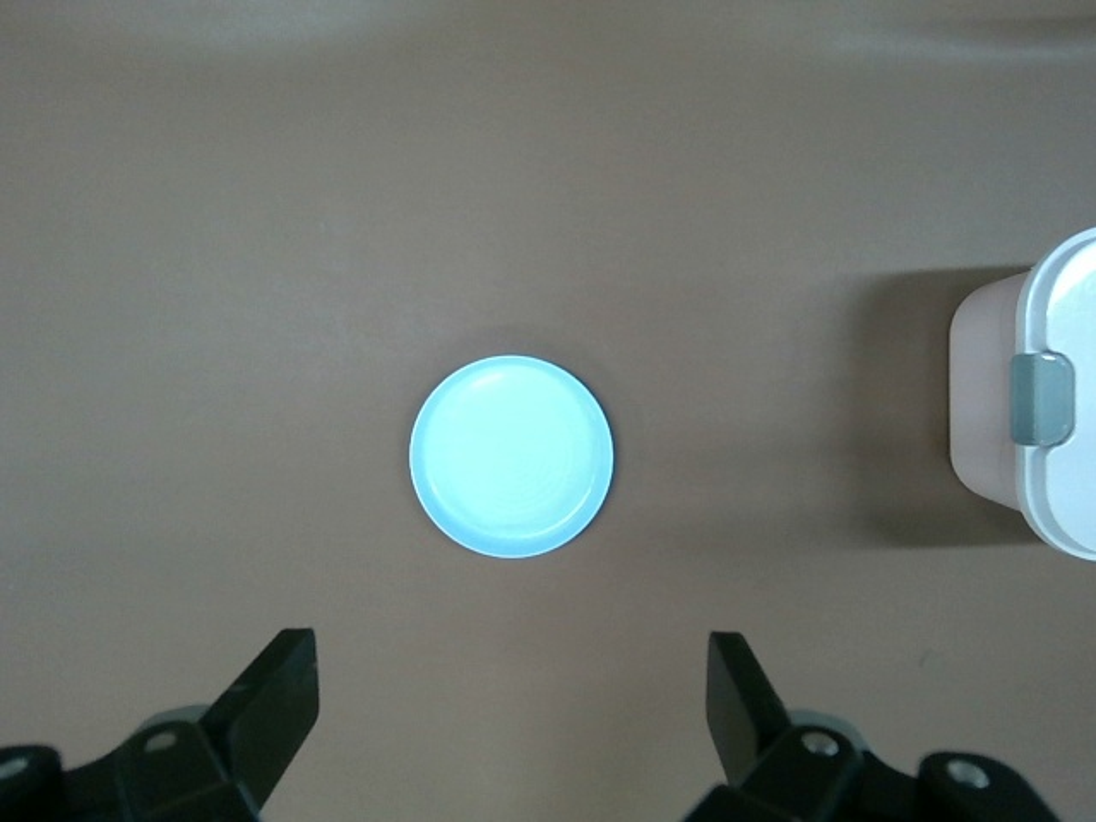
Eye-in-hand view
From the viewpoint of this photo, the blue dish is 61.8cm away.
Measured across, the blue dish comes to 18.7cm.
